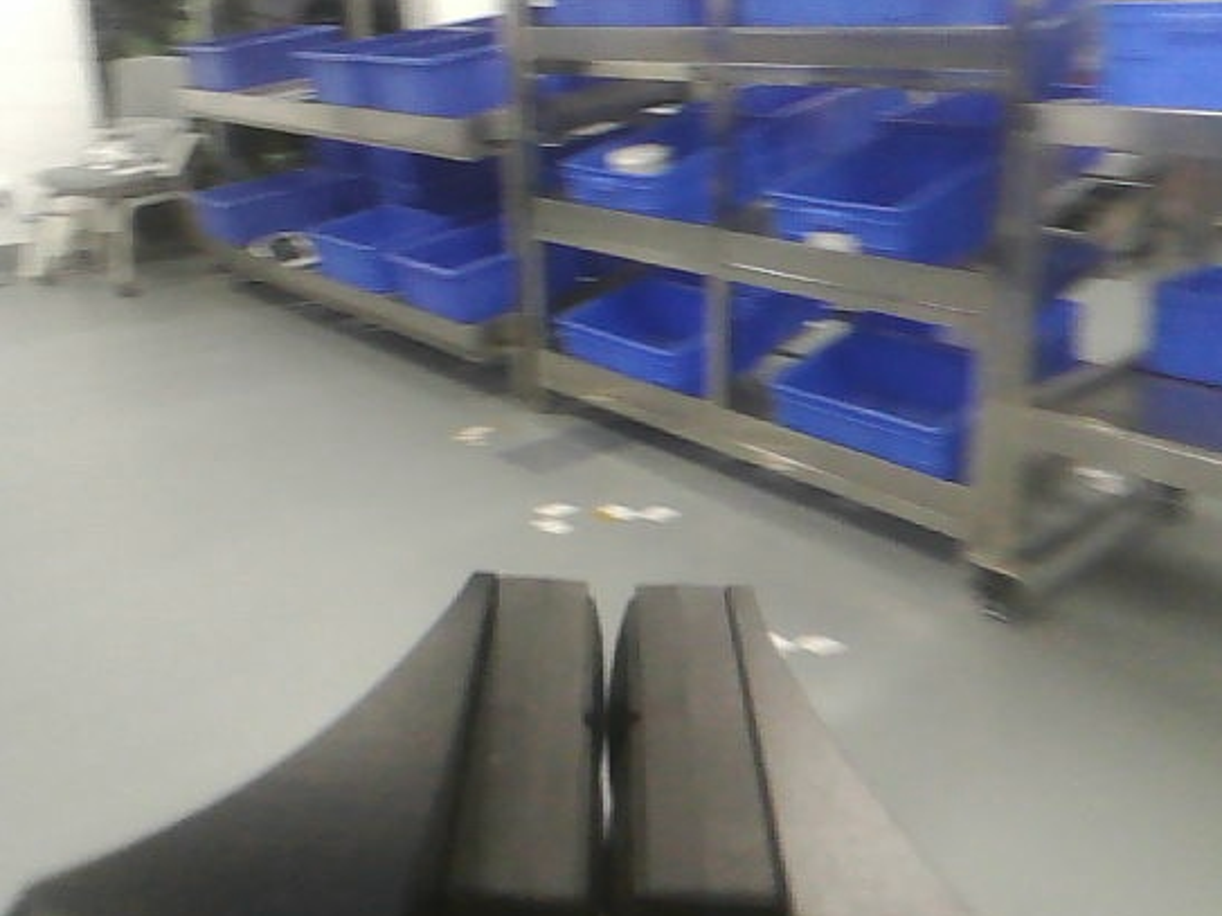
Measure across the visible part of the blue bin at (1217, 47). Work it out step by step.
Real size ≈ 14.0 cm
Edges: (1217, 3), (1217, 109)
Size in pixels = 109 − 3 = 106 px
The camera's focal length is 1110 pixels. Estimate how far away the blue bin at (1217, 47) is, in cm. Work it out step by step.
Distance from the camera = focal length × real size / size in pixels = 1110 × 14.0 / 106 = 146.6 cm
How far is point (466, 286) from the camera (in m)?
2.704
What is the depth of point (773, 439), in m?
2.178
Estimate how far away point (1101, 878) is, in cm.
133.3
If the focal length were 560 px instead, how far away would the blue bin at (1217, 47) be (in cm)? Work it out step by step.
Distance from the camera = focal length × real size / size in pixels = 560 × 14.0 / 106 = 74.0 cm
